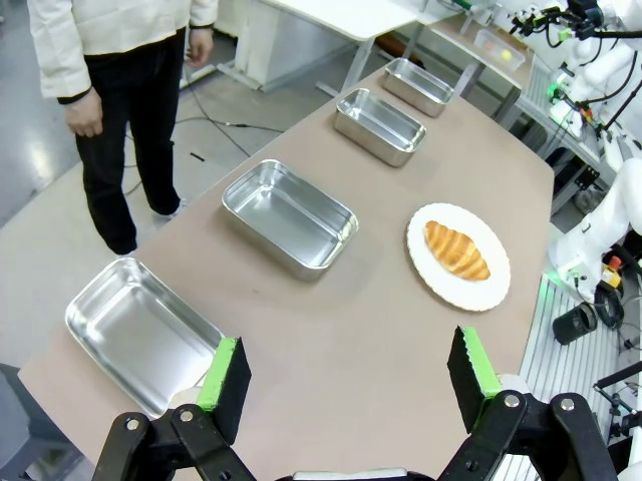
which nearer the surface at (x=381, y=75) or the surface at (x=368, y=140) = The surface at (x=368, y=140)
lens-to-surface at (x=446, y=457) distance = 43.3 cm
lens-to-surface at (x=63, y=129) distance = 159.5 cm
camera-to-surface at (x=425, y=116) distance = 86.2 cm
